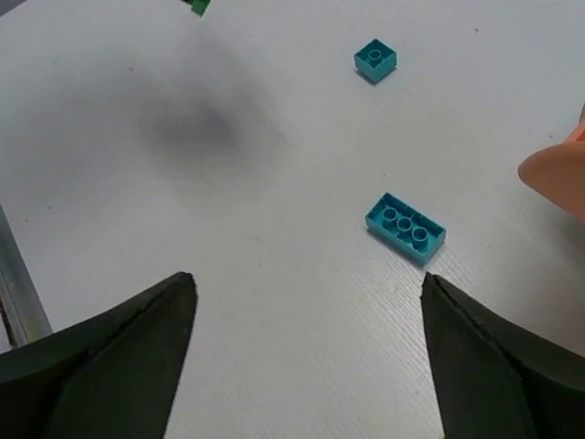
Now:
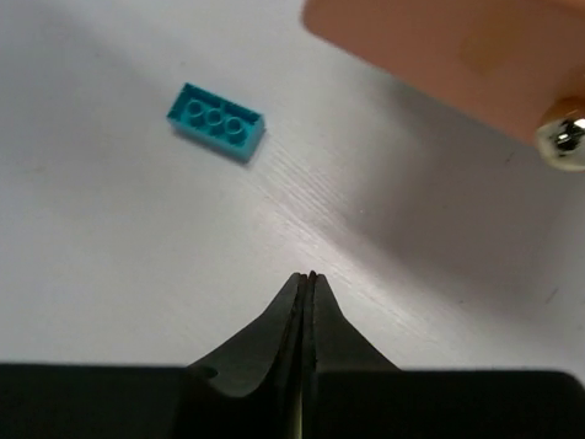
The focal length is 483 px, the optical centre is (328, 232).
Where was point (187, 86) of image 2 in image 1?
[386, 195]
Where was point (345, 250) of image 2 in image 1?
hidden
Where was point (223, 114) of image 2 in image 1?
[412, 223]
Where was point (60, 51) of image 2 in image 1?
[292, 152]
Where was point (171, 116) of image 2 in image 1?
[368, 216]
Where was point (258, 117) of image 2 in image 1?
[442, 231]
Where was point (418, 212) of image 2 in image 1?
[575, 342]
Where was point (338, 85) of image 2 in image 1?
[514, 215]
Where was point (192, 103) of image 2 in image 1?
[388, 210]
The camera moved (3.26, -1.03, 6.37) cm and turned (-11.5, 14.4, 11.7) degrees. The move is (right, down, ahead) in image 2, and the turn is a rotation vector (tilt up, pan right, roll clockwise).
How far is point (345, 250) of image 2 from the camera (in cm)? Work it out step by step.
Same point in image 1: hidden, so can't triangulate
Depth by eye ≈ 34.7 cm
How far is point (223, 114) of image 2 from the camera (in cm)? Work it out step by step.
Same point in image 1: (412, 223)
Lens distortion: small
Corrected for the turn = (412, 223) rotated by (11.5, -14.4, -11.7) degrees = (277, 120)
Shift in x = 277 - 223 = 54 px
Pixels from centre = 277 - 328 = -51 px
Depth = (focal length · move right - pixels from centre · move ahead) / shift = (483 · 3.26 - (-51) · 6.37) / 54 = (1574.58 - (-324.87)) / 54 = 1899.45 / 54 = 35.2 cm
